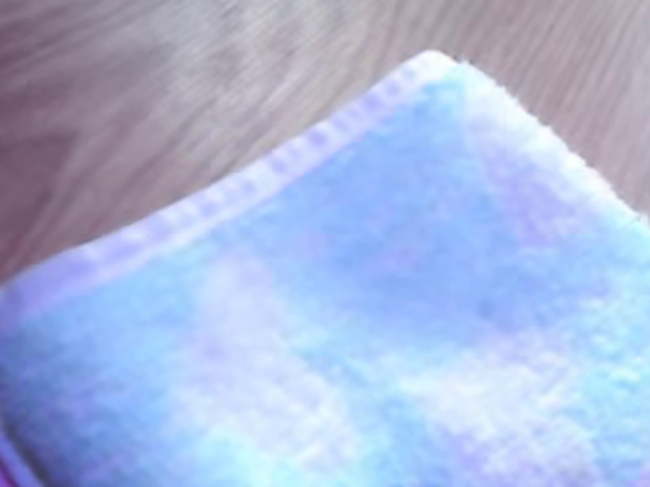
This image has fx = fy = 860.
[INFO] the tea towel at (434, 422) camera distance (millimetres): 145
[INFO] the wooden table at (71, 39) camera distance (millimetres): 198
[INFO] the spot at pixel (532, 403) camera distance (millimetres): 149
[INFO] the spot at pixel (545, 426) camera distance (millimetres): 147
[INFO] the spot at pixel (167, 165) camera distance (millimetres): 180
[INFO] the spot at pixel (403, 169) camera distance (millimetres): 182
